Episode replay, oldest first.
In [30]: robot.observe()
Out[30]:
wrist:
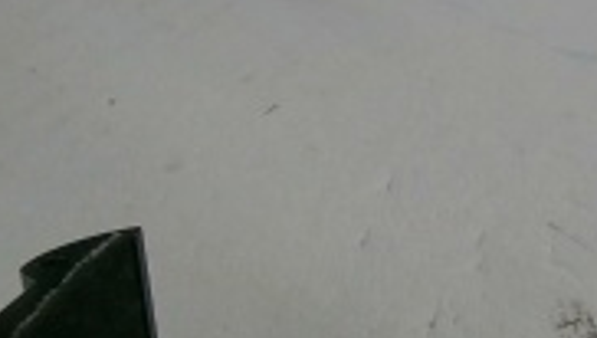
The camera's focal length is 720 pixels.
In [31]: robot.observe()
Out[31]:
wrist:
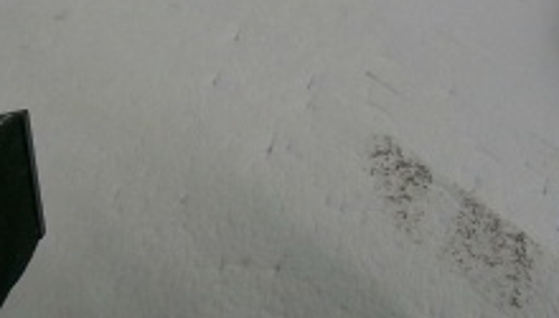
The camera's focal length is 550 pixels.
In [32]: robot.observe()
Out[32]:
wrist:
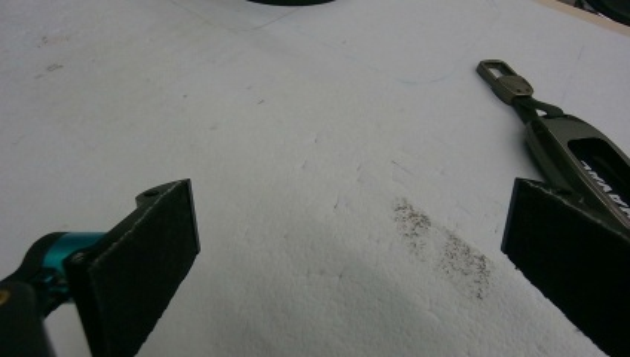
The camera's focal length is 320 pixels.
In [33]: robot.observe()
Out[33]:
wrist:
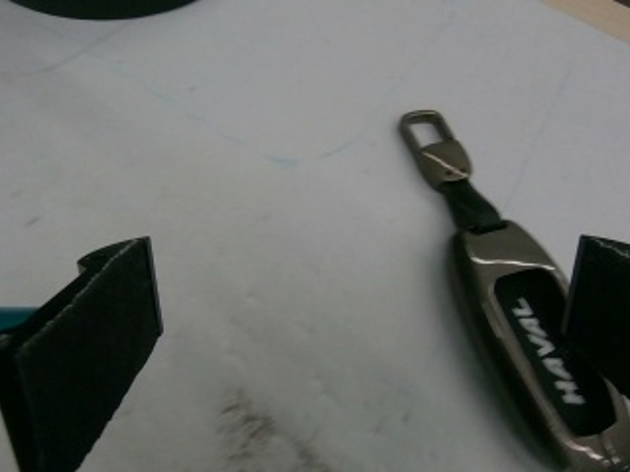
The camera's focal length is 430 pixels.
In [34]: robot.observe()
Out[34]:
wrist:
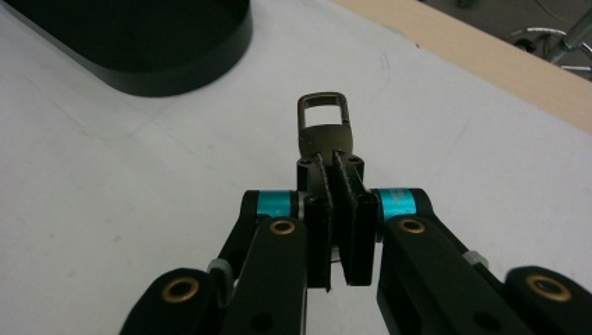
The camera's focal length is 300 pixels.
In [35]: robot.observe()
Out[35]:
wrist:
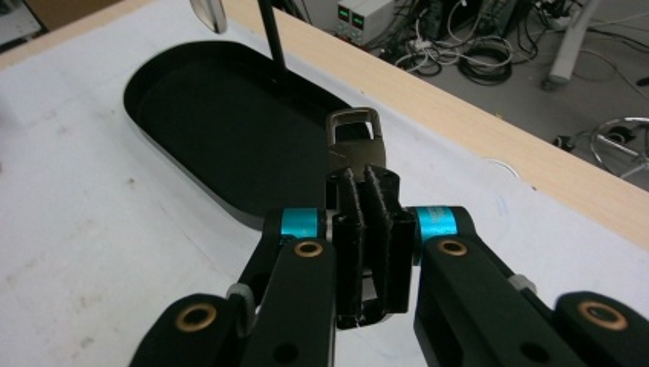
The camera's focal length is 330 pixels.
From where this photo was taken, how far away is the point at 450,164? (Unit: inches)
12.5 in.
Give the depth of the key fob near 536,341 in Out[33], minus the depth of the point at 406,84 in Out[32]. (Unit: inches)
-2.6 in.
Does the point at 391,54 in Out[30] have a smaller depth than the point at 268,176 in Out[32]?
No.
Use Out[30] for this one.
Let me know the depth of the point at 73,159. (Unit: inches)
7.7 in.
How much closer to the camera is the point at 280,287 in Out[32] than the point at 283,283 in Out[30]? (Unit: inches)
1.5 in.
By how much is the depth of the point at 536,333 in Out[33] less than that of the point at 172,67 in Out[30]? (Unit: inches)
2.8 in.
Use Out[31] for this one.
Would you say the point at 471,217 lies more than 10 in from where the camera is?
No.
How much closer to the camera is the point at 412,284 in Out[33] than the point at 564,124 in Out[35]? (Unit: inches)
39.8 in.
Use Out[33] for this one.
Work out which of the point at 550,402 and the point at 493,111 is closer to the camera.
The point at 550,402.
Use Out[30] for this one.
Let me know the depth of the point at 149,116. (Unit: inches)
8.1 in.
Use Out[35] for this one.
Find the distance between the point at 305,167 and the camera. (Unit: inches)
12.6 in.
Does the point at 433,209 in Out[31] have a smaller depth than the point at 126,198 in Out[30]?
Yes.
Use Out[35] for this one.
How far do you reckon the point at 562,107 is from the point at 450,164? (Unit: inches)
47.6 in.
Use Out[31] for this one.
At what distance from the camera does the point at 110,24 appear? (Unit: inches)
6.6 in.
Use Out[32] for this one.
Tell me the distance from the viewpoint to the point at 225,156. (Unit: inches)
6.4 in.
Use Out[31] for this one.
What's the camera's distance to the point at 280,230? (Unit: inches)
5.6 in.
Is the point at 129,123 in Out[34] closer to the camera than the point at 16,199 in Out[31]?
No.
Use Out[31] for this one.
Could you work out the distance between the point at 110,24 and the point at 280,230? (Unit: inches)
3.3 in.
